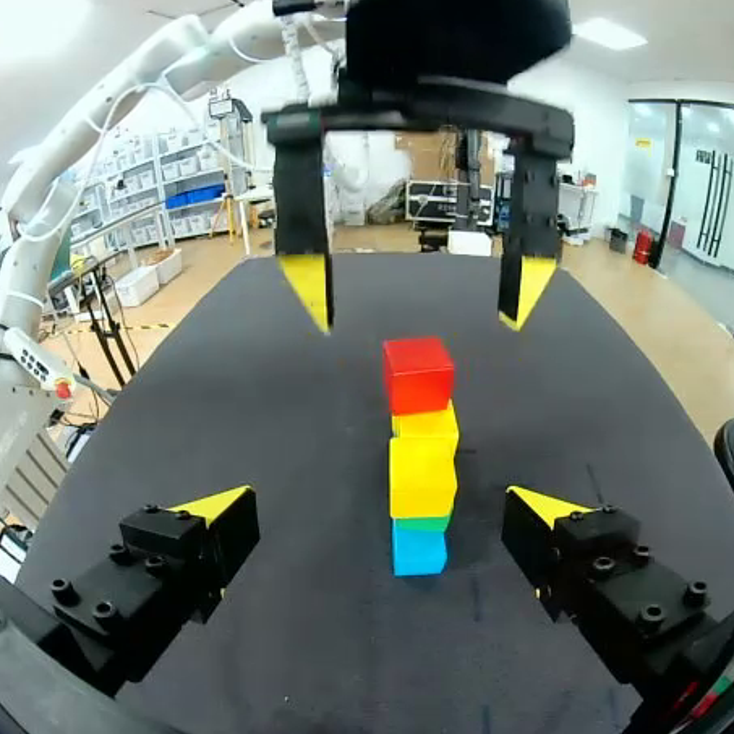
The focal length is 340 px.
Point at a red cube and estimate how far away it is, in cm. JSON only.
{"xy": [417, 363], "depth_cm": 17.0}
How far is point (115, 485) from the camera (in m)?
0.22
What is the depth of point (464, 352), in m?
0.39
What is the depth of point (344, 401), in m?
0.32
